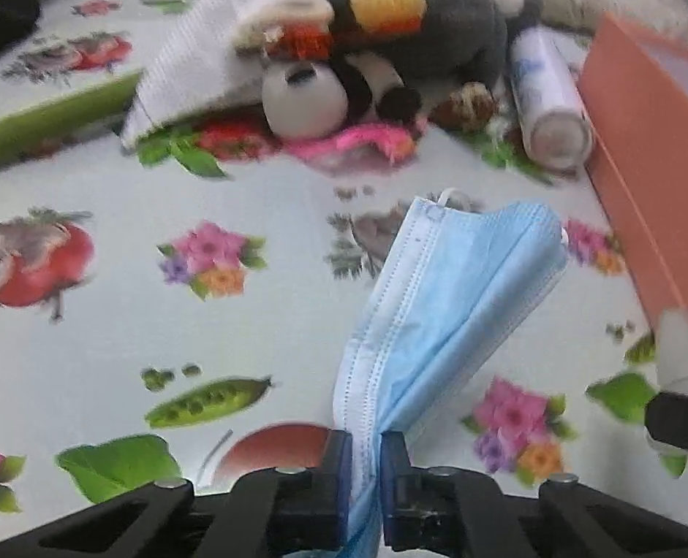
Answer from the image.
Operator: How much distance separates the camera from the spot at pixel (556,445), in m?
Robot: Around 0.238 meters.
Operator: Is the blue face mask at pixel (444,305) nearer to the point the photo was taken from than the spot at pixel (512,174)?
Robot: Yes.
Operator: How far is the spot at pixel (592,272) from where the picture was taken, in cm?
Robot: Around 33.5 centimeters.
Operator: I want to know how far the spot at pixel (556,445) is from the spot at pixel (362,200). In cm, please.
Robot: Around 19.0 centimeters.
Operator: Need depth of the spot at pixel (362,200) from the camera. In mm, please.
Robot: Around 345 millimeters.
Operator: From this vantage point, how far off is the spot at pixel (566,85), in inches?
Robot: Around 16.7 inches.
